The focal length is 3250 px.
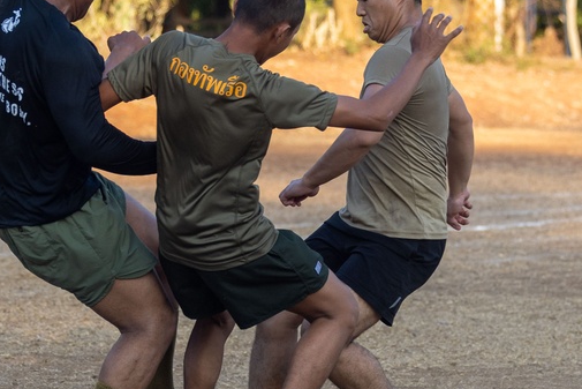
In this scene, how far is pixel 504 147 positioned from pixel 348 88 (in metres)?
11.2

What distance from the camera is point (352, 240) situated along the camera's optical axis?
10775mm

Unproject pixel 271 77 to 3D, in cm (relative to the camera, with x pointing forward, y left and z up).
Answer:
(938, 6, 34)

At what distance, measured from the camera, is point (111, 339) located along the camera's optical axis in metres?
15.0

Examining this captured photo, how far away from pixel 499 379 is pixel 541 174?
52.8 feet

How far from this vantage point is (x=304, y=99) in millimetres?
9308

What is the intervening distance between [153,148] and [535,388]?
147 inches

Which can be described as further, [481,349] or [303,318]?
[481,349]

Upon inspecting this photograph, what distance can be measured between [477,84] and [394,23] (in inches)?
1500

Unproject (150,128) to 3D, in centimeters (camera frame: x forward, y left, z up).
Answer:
(3984, 173, 81)

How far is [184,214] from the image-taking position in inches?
378

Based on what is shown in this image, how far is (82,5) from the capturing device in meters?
10.0

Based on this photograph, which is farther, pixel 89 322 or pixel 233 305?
pixel 89 322

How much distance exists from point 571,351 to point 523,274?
4159mm

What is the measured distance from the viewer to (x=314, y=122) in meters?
9.21

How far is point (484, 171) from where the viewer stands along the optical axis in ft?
97.8

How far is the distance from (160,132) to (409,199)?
1310 mm

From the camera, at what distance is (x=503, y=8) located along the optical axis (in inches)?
2702

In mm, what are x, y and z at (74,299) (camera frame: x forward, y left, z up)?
(16917, 1130, -547)

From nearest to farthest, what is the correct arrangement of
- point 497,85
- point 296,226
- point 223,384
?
point 223,384 → point 296,226 → point 497,85

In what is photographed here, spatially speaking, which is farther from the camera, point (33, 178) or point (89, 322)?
point (89, 322)

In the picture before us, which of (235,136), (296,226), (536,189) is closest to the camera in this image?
(235,136)

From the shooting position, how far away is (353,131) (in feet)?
32.9
